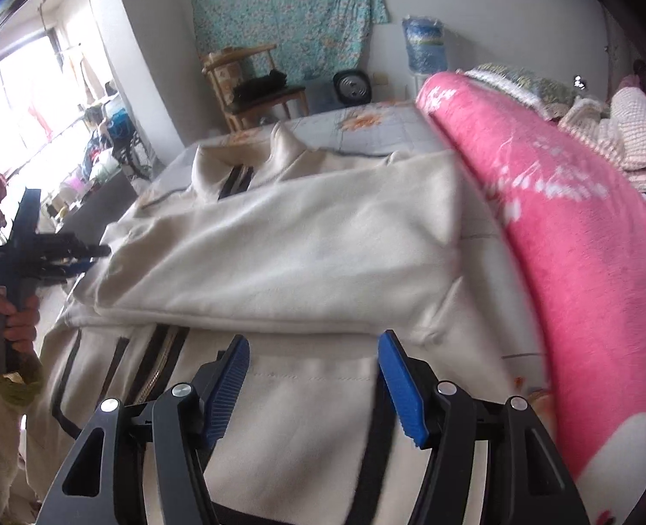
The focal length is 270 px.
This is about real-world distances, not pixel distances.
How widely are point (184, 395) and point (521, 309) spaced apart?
0.184 m

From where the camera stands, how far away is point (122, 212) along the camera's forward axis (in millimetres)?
1193

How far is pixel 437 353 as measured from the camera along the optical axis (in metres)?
0.118

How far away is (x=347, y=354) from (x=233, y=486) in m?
0.113

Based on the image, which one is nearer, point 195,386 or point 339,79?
point 195,386

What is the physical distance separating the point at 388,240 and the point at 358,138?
0.830ft

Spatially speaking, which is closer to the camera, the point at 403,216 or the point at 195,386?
the point at 195,386

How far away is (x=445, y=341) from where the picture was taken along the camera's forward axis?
0.119 metres

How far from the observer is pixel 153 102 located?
121.0 centimetres

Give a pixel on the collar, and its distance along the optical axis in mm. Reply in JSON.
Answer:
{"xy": [287, 148], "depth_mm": 312}

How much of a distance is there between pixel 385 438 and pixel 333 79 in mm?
1835

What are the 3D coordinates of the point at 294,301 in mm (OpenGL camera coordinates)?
(-18, -25, -168)

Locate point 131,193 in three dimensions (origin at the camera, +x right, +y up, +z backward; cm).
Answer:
(-110.3, 41.3, -119.9)

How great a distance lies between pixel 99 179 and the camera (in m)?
1.044

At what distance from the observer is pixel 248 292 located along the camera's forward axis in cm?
18.8

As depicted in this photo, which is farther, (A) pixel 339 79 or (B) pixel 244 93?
(A) pixel 339 79

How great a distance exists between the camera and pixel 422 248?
17.4 cm

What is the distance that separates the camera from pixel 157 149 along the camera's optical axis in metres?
1.492

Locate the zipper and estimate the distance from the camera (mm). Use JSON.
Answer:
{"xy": [160, 363], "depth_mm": 172}
